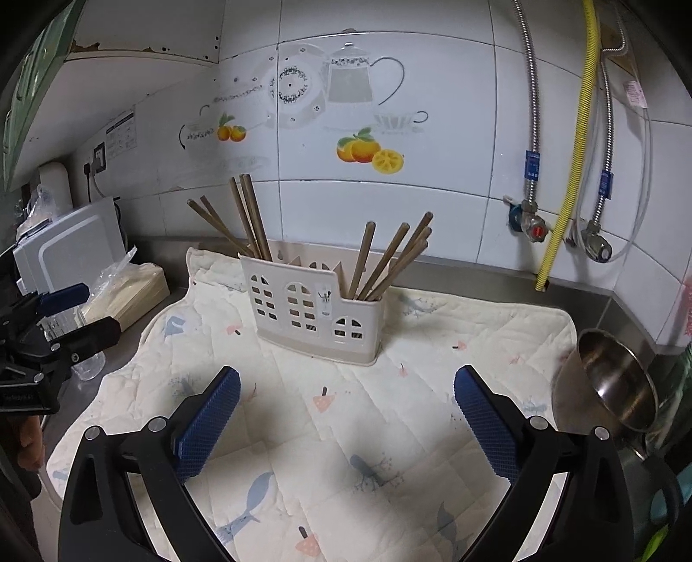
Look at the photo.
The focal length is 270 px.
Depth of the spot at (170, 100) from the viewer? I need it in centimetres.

34.9cm, roughly.

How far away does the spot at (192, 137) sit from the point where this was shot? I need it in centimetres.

The depth is 38.9cm.

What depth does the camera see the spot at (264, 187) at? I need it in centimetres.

It's 41.8cm away.

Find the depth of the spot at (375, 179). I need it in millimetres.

Looks like 371mm.

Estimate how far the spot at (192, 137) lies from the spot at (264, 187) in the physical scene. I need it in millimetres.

About 203mm apart.

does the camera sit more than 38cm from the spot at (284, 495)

No.

